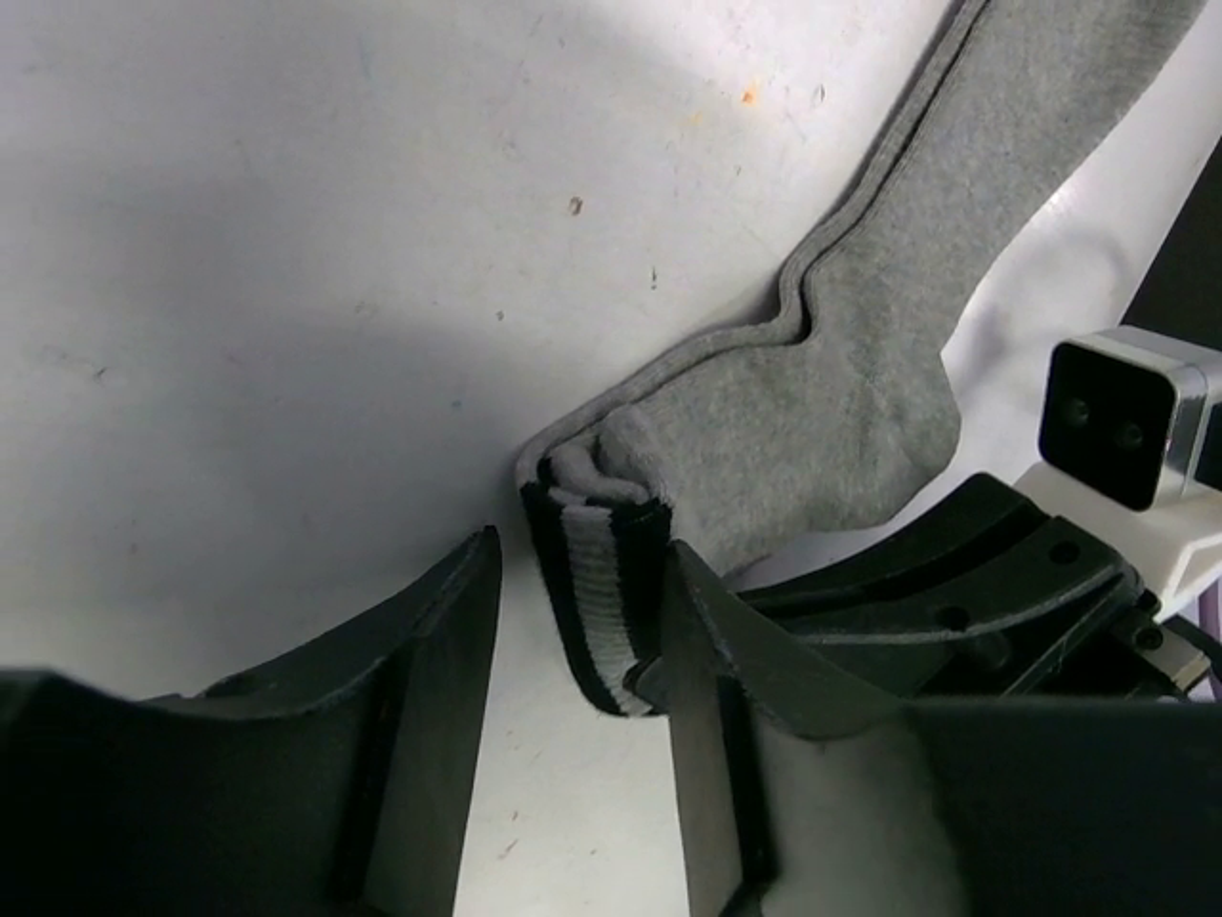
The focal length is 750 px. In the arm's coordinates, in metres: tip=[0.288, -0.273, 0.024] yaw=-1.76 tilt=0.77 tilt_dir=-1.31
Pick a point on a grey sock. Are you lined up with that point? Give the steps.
Grey sock: at (804, 421)
Where the gripper would land if lowered vertically: (578, 552)
Offset right in the image ≈ 0.080 m
Offset up in the image ≈ -0.001 m
Image right, in the arm's axes = (cos(yaw), sin(yaw)) = (cos(-1.76), sin(-1.76)) = (-0.188, -0.982)
Image up, in the arm's axes = (-sin(yaw), cos(yaw)) = (0.982, -0.188)
Move = offset right × image right + offset up × image up = 0.080 × (-0.188, -0.982) + (-0.001) × (0.982, -0.188) = (-0.016, -0.078) m
New position = tip + move = (0.288, -0.273) + (-0.016, -0.078) = (0.272, -0.351) m
Distance to move = √((-0.016)² + (-0.078)²) = 0.080 m
Lined up (within 0.02 m)? 0.080 ≥ 0.02, so no
